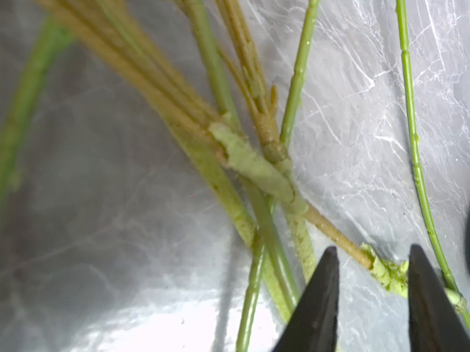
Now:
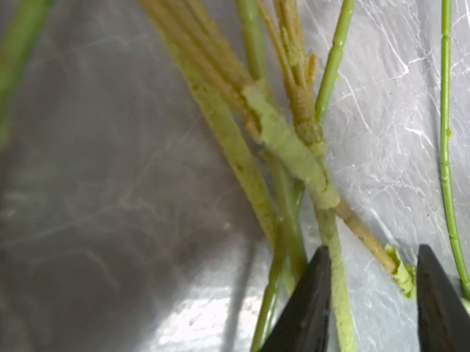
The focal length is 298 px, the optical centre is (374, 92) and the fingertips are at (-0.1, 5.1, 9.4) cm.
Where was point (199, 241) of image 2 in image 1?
[185, 251]
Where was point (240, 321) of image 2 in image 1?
[229, 318]
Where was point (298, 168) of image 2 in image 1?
[266, 184]
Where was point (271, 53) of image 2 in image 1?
[234, 88]
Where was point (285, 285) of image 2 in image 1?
[265, 284]
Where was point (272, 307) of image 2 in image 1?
[253, 304]
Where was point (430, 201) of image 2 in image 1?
[405, 201]
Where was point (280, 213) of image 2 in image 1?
[257, 222]
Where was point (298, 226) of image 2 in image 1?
[275, 232]
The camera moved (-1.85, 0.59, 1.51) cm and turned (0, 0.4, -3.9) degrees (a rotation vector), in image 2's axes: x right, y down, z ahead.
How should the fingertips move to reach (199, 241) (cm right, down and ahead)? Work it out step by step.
Same point in image 1: (185, 251)
Lens distortion: small
Corrected for the turn = (185, 251) rotated by (0, -0.4, 3.9) degrees = (172, 238)
Shift in x = 172 − 199 = -27 px
Pixels from centre = 172 − 374 = -202 px
Depth = (focal length × move right − pixels from centre × move ahead) / shift = (298 × (-1.85) − (-202) × 1.51) / (-27) = (-551.3 − (-305.02)) / (-27) = -246.28 / (-27) = 9.1 cm
Right of the camera ≈ -5.3 cm
Down from the camera ≈ 4.3 cm
From the fingertips = (right, down, depth) − fingertips = (-5.3, 4.3, 9.1) − (-0.1, 5.1, 9.4) = (-5.2, -0.8, -0.3) cm
Between the fingers? no
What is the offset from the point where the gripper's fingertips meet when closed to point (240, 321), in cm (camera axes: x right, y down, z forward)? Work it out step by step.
Same point in image 1: (229, 318)
Lens distortion: small
Corrected for the turn = (229, 318) rotated by (0, -0.4, 3.9) degrees = (211, 308)
Shift in x = 211 − 240 = -29 px
Pixels from centre = 211 − 374 = -163 px
Depth = (focal length × move right − pixels from centre × move ahead) / shift = (298 × (-1.85) − (-163) × 1.51) / (-29) = (-551.3 − (-246.13)) / (-29) = -305.17 / (-29) = 10.5 cm
Right of the camera ≈ -4.7 cm
Down from the camera ≈ 7.6 cm
From the fingertips = (right, down, depth) − fingertips = (-4.7, 7.6, 10.5) − (-0.1, 5.1, 9.4) = (-4.6, 2.5, 1.1) cm
Between the fingers? no
